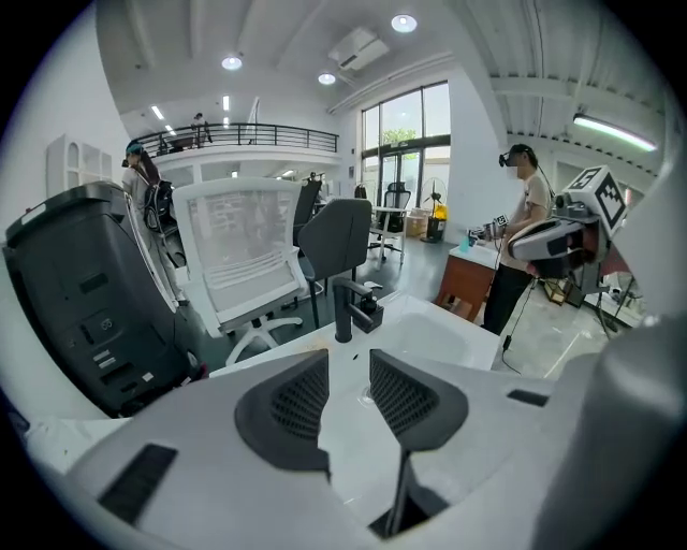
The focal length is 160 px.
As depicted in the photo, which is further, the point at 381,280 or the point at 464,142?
the point at 464,142

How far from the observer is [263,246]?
0.62 metres

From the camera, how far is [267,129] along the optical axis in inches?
153.28

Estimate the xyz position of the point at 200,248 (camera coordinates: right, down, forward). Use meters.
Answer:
(-0.478, -0.076, 0.420)

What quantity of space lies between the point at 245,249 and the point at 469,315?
168.4cm

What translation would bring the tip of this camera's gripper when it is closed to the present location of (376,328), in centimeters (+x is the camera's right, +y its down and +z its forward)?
(7.9, 11.2, 34.6)

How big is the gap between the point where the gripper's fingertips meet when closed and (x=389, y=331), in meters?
0.38

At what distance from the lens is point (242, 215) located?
0.47 meters

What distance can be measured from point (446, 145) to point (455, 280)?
417.9 centimetres

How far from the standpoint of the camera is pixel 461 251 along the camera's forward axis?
3.993 ft

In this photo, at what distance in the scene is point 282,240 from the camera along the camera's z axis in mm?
686

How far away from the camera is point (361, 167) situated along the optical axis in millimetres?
5126

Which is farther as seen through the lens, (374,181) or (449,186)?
(374,181)

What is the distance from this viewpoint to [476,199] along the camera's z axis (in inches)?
114.99

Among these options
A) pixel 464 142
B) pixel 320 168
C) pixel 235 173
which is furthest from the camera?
pixel 320 168

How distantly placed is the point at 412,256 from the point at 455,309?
1281mm

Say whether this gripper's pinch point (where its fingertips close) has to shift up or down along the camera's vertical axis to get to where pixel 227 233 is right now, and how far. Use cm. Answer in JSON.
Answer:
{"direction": "up", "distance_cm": 18.2}

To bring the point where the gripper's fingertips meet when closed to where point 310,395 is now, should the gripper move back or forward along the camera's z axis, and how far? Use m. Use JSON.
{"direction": "back", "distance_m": 0.027}

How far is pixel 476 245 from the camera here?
4.705 feet

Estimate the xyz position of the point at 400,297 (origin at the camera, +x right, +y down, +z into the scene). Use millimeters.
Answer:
(206, 96, 594)

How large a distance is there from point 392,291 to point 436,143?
444.2 centimetres

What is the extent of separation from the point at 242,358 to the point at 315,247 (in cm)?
75.4

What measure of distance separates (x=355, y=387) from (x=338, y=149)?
6974mm

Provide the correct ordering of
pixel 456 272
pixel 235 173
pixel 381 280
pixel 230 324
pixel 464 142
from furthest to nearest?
pixel 235 173, pixel 464 142, pixel 381 280, pixel 456 272, pixel 230 324

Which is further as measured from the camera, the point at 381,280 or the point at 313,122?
the point at 313,122

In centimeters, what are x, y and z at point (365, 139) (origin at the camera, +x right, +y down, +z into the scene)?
(66.7, -471.4, 477.8)

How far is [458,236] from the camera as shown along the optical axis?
11.439ft
